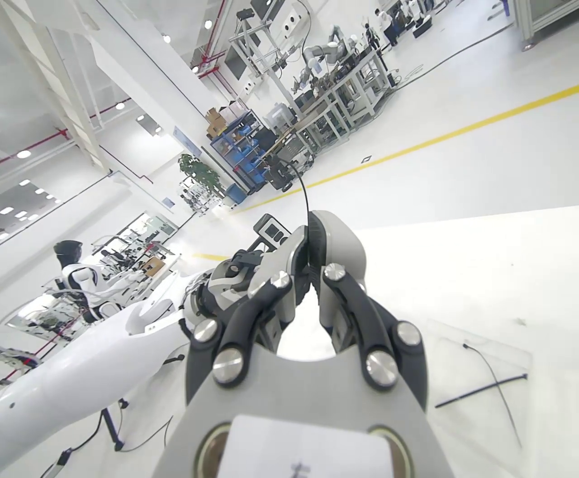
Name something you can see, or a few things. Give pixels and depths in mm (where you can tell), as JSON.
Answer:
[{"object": "white label", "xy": [308, 446], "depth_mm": 47}, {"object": "clear sheet", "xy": [497, 353]}, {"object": "black zip tie", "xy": [304, 190]}]

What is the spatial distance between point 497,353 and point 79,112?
24.391 ft

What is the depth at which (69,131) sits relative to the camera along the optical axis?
5136 millimetres

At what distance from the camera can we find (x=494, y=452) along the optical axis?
7.18 inches

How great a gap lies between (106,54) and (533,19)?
595.4 cm

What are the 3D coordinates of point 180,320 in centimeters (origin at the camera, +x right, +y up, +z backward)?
(-13.7, -10.5, -21.9)

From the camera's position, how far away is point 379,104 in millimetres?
3765

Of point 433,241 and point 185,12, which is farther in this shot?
point 185,12

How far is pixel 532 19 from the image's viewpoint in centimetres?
181.1

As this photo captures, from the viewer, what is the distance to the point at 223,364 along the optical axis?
5.8 centimetres

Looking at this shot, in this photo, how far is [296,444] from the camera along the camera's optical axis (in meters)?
0.047

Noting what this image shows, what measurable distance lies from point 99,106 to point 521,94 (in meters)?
8.034

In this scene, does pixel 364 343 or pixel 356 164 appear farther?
pixel 356 164

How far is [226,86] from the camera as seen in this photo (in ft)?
18.886

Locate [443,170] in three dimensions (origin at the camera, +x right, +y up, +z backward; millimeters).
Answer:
(1056, 409, -1550)

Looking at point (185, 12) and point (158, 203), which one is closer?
point (185, 12)

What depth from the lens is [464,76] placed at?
7.859 feet

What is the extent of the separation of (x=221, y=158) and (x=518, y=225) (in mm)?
5380
